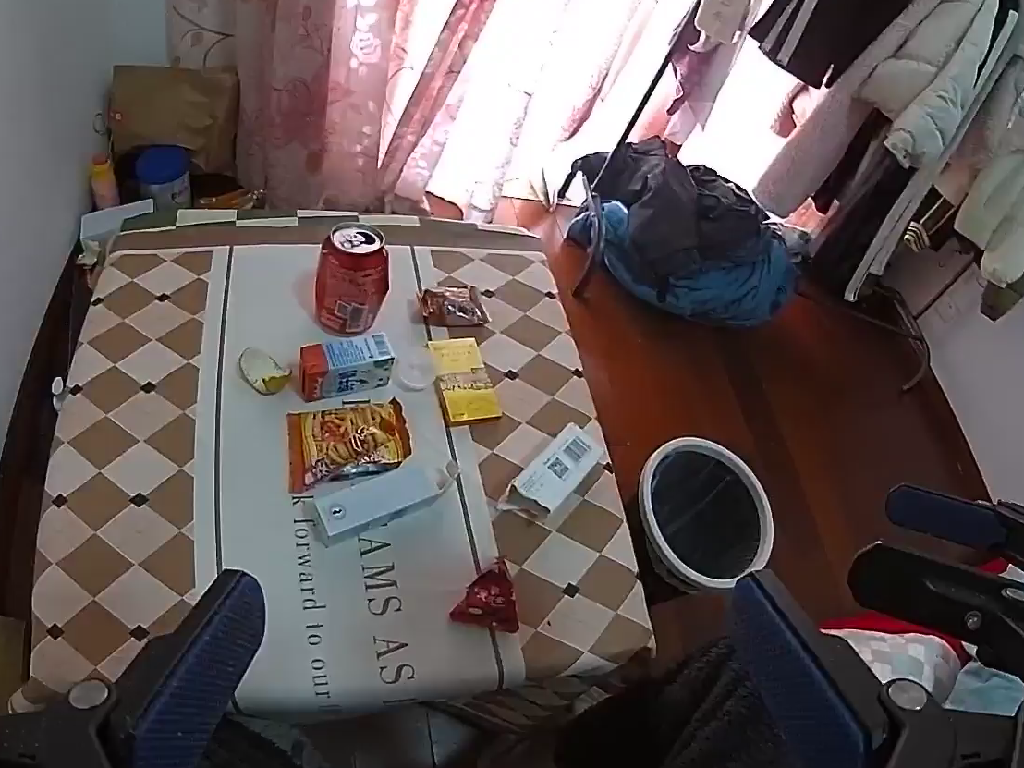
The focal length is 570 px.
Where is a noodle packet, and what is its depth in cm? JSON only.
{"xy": [349, 444], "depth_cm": 50.6}
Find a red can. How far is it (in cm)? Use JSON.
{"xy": [354, 278], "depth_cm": 51.8}
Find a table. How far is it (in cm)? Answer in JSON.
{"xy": [139, 429], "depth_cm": 45.9}
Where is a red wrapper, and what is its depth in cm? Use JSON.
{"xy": [487, 596], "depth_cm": 44.5}
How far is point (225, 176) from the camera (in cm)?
121.1
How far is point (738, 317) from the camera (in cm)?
137.8
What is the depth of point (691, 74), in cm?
106.6
